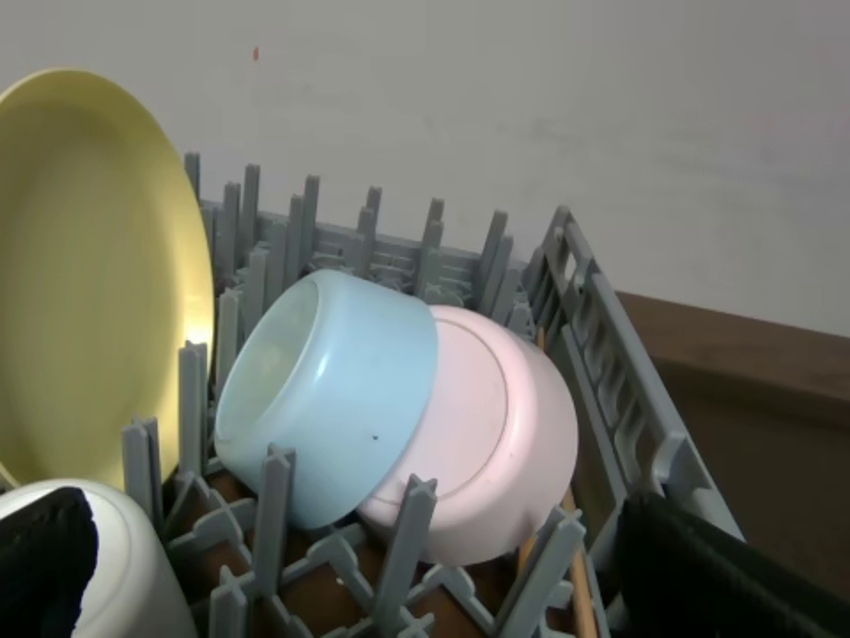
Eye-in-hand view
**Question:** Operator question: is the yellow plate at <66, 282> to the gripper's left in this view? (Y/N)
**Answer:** Y

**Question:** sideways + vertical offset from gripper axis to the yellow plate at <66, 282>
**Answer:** The gripper should go 12.0 cm left and 2.1 cm down.

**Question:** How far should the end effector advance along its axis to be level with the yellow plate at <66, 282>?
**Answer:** I'd say 15.5 cm.

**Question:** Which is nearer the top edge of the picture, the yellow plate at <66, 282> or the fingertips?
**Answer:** The yellow plate at <66, 282> is closer to the top edge than the fingertips.

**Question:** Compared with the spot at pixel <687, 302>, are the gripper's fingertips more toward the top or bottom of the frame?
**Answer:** The gripper's fingertips are nearer the bottom of the frame than the spot at pixel <687, 302>.

